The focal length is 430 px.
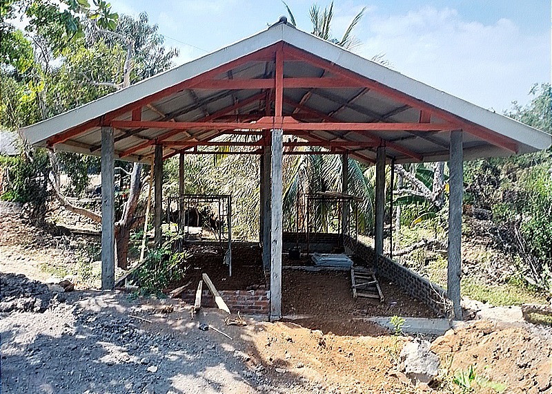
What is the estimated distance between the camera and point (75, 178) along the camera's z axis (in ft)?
42.0

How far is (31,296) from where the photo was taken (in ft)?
16.6

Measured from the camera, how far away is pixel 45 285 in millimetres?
5676

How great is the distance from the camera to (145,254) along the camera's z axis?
31.0 ft

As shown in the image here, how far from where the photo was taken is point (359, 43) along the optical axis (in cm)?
1588

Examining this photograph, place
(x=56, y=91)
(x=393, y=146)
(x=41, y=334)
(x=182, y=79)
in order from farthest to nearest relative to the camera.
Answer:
1. (x=56, y=91)
2. (x=393, y=146)
3. (x=182, y=79)
4. (x=41, y=334)

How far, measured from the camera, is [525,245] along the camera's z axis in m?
10.5

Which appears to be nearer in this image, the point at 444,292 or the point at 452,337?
the point at 452,337

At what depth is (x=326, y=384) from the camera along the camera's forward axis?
3.56m

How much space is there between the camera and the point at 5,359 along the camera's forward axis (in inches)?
138

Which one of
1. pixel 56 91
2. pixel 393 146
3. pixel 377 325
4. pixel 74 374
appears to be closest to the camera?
pixel 74 374

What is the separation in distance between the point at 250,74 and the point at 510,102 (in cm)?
1430

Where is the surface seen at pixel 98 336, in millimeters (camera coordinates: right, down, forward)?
(-1686, 1326, 4047)

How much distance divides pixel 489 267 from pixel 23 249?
1346 centimetres

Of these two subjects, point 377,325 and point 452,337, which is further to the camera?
point 377,325

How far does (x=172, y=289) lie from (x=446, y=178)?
1304cm

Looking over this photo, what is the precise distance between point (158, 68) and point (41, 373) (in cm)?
1507

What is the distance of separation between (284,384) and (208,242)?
290 inches

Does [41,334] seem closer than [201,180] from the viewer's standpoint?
Yes

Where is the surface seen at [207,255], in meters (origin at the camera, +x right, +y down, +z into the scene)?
(-1.52, 1.29, 9.41)

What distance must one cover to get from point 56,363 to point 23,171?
445 inches

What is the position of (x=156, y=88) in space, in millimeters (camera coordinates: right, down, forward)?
(-1338, -1222, 4793)

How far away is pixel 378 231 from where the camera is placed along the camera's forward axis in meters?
8.74
